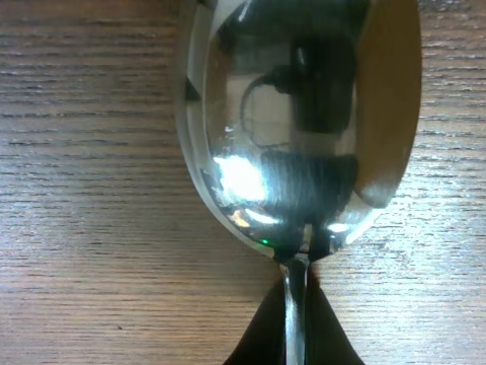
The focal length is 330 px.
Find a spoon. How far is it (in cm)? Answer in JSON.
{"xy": [299, 79], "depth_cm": 6.0}
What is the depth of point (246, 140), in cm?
6.5
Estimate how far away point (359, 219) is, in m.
0.07
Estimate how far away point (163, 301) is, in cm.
9.7
